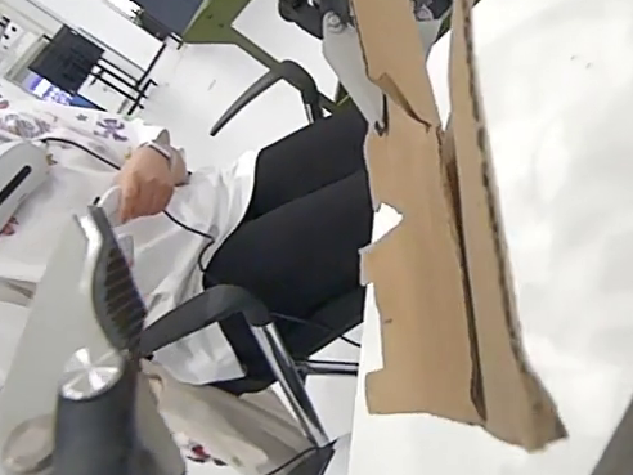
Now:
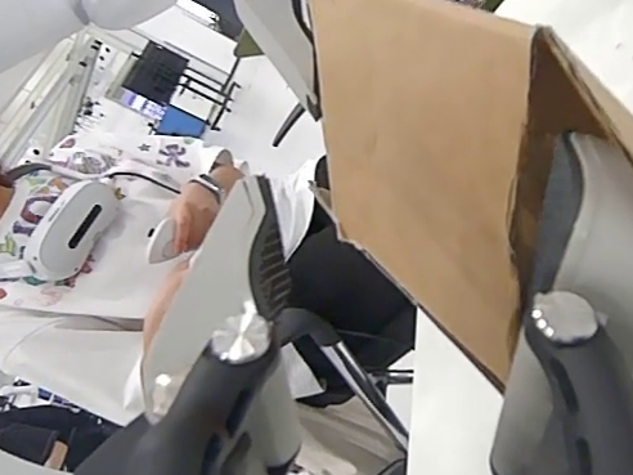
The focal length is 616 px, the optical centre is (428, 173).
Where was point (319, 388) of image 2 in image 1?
[240, 372]
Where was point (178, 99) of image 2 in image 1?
[87, 89]
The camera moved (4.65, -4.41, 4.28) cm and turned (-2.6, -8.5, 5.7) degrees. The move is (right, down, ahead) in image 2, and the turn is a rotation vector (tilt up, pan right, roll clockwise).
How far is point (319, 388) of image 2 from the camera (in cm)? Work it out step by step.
In image 1: (240, 372)
Lens distortion: small
Corrected for the turn = (240, 372) rotated by (2.6, 8.5, -5.7) degrees = (356, 348)
Parallax in y = 348 − 388 = -40 px
Pixels from centre = 348 − 173 = 175 px
Depth = (focal length × move down − pixels from centre × move ahead) / parallax = (616 × (-4.41) − 175 × 4.28) / (-40) = (-2716.56 − 749) / (-40) = -3465.56 / (-40) = 86.6 cm
